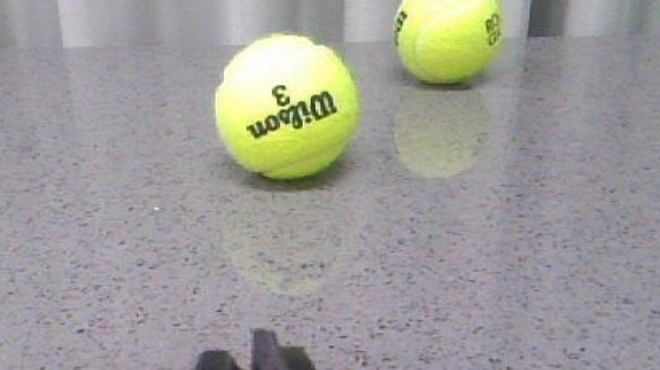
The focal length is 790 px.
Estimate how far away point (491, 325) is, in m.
0.269
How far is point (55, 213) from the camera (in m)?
0.367
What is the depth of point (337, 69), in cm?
36.7
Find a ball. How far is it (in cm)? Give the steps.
Pixel: (287, 92)
Edges: (262, 174), (310, 39)
Apparent size = √((310 - 262)² + (174 - 39)²) = 143 px
Real size ≈ 6.7 cm
Depth = focal length · real size / apparent size = 790 · 6.7 / 143 = 37.0 cm
